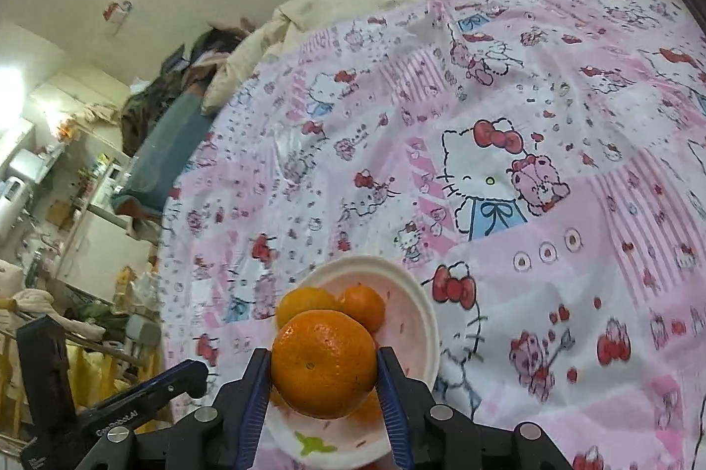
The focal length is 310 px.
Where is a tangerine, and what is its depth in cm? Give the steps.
Position in the image: (304, 299)
Endpoints: (275, 313), (331, 294)
Span in the image = sqrt((331 - 275)^2 + (313 - 294)^2) = 59 px
Actual span ≈ 5.5 cm
Distance = focal length * actual span / span in the image = 310 * 5.5 / 59 = 28.9 cm
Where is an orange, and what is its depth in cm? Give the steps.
Position in the image: (323, 364)
Endpoints: (270, 364), (376, 364)
Span in the image = 376 - 270 = 106 px
Actual span ≈ 3.9 cm
Distance = focal length * actual span / span in the image = 310 * 3.9 / 106 = 11.4 cm
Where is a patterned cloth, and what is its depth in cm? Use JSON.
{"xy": [524, 133], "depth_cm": 21.6}
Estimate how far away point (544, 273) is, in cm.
17.6
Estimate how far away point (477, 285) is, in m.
0.21
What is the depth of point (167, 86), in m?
0.70
